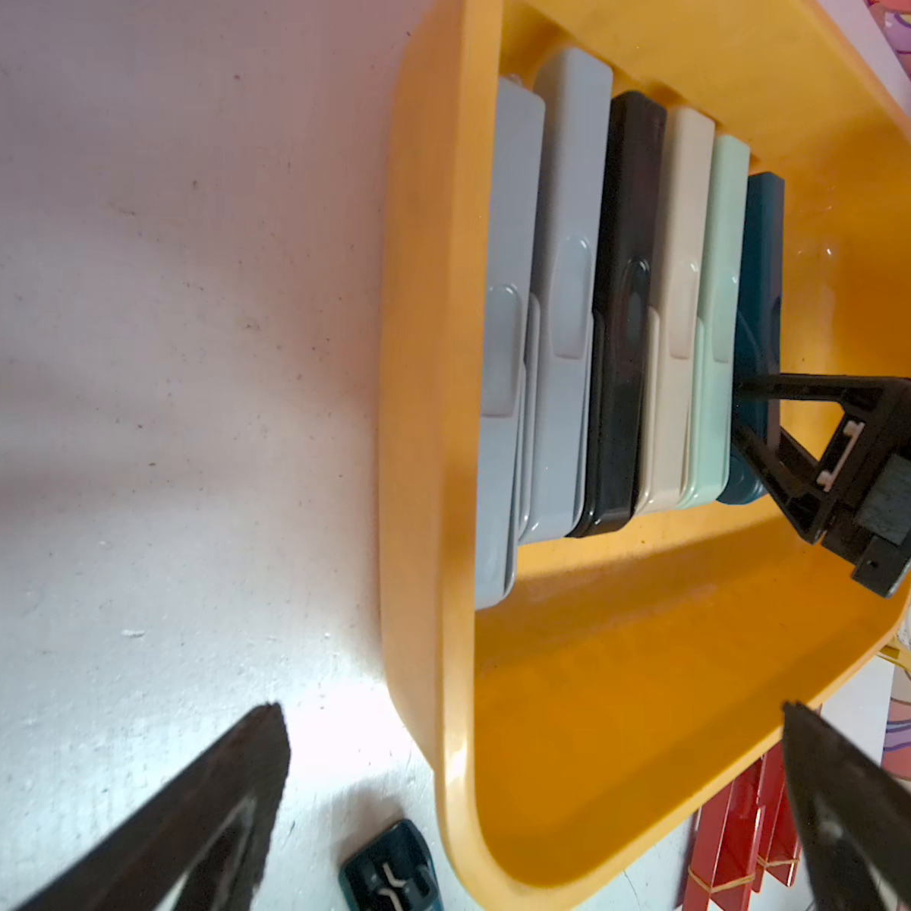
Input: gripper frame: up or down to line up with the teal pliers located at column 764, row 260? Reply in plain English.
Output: In gripper coordinates, the vertical direction toward the teal pliers located at column 764, row 260 is up.
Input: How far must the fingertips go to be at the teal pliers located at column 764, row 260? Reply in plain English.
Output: The teal pliers located at column 764, row 260 are located 21.9cm from the end effector's fingertips.
